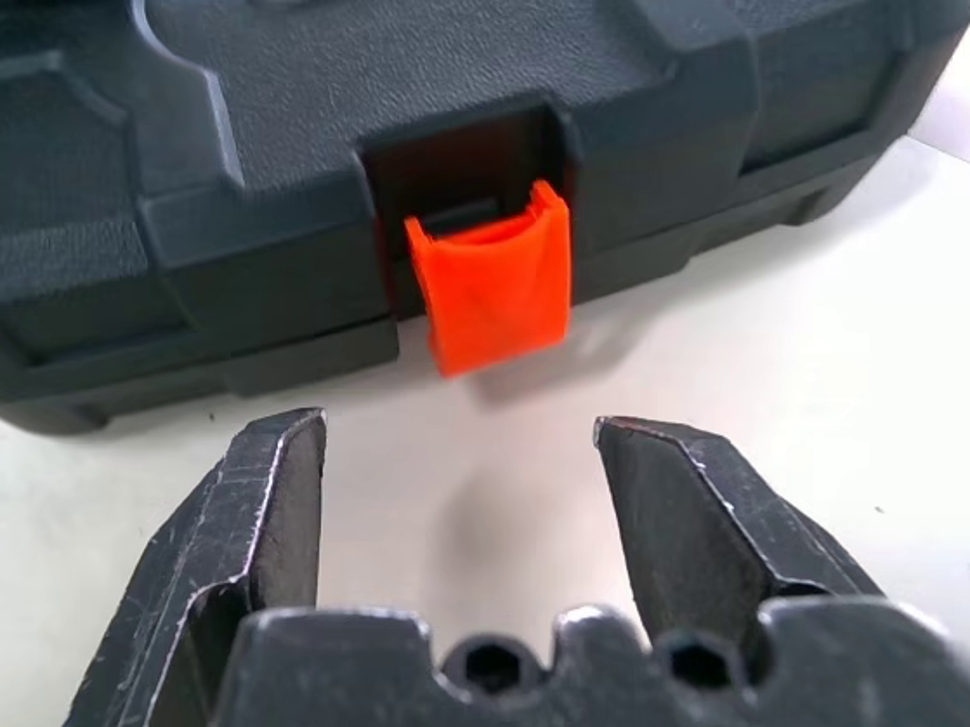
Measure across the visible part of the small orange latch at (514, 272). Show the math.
Real size ≈ 2.8 cm
Opposite edges: (422, 298), (571, 257)
Size in the image = √((571 − 422)² + (298 − 257)²) = 155 px
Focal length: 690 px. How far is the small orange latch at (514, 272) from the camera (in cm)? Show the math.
Depth = focal length × real size ÷ size in the image = 690 × 2.8 ÷ 155 = 12.5 cm
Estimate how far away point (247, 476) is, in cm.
7.7
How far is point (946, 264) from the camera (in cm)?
15.8
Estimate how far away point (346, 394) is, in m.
0.157
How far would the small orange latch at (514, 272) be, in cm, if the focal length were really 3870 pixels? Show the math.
Depth = focal length × real size ÷ size in the image = 3870 × 2.8 ÷ 155 = 69.9 cm
